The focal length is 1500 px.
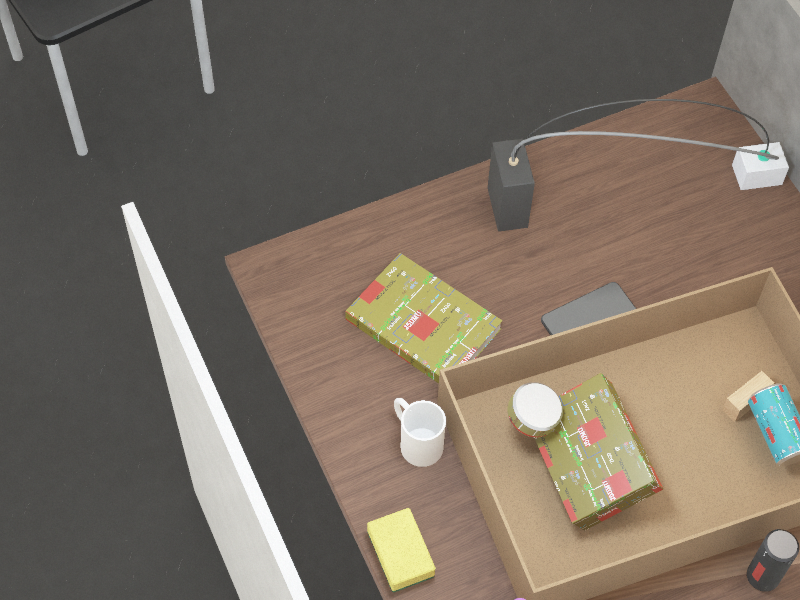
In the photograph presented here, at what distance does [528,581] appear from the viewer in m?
2.234

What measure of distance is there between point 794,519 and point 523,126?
180.8cm

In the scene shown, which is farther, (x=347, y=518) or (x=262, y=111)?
(x=262, y=111)

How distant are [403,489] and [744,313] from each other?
685 millimetres

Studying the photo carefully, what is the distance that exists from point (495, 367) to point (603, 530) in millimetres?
316

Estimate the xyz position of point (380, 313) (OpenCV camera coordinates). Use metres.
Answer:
(-0.034, 0.023, 2.577)

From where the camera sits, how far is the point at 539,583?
2.354 m

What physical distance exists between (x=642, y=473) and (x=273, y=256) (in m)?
0.775

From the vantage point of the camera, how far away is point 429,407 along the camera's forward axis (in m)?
2.422

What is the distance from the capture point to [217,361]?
358.3 centimetres

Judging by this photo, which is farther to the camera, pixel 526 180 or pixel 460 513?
pixel 526 180

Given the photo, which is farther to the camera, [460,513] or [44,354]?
[44,354]

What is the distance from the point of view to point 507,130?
3955mm

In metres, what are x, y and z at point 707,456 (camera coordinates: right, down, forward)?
(0.508, 0.259, 2.472)

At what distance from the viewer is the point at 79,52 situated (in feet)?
13.373

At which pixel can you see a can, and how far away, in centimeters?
[778,422], 240.7 centimeters

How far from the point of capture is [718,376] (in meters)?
2.550

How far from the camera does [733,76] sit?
9.289ft
